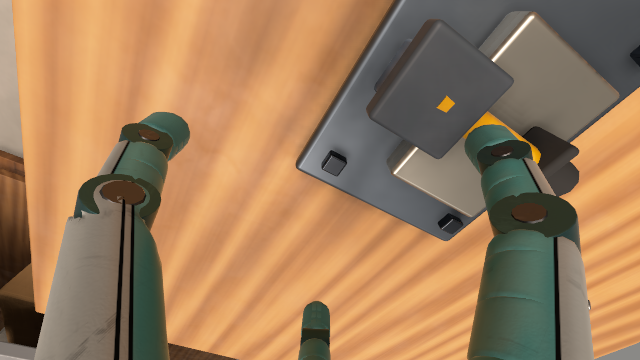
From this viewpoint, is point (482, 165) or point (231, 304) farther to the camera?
point (231, 304)

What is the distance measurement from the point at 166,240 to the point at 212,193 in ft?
0.30

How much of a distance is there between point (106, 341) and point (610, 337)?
650 mm

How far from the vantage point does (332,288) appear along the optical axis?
0.33 metres

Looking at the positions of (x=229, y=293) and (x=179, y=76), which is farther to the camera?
(x=229, y=293)

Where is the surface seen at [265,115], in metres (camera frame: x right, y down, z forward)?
(-0.043, -0.051, 0.200)

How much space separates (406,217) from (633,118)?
0.630 feet

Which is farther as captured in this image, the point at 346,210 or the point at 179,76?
the point at 346,210

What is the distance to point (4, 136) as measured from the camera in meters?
1.05

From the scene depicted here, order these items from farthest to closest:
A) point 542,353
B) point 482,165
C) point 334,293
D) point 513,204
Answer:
point 334,293
point 482,165
point 513,204
point 542,353

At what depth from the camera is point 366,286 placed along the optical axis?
0.33 metres

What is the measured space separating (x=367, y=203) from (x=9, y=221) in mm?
1818

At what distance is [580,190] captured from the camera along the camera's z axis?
9.44 inches

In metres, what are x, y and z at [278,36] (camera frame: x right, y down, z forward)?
(-0.028, -0.097, 0.169)

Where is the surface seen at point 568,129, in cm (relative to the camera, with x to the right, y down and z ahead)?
(16.6, -3.4, 16.8)

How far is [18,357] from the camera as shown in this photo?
0.73 metres

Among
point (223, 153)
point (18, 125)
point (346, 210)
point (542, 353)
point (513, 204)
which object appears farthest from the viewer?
point (18, 125)

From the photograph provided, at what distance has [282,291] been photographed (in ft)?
1.08

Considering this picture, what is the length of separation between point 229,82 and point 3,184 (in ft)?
5.18

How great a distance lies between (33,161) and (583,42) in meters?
0.43

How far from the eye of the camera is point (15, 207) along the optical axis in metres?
1.15

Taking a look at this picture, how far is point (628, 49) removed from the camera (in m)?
0.16

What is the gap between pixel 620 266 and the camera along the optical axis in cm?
30.2
